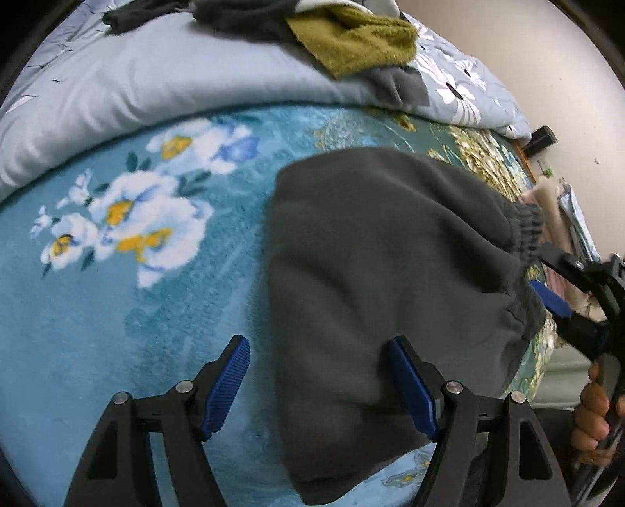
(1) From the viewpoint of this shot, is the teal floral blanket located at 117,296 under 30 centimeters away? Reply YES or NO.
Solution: YES
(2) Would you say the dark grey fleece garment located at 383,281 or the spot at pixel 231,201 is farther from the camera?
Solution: Looks like the spot at pixel 231,201.
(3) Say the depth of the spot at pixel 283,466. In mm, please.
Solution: It's roughly 134 millimeters from the lens.
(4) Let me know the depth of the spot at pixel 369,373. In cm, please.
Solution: It's 10.7 centimeters away.
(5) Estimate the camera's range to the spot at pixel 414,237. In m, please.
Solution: Roughly 0.127 meters.
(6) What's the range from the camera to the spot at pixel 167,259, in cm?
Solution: Estimated at 14.5 centimeters.
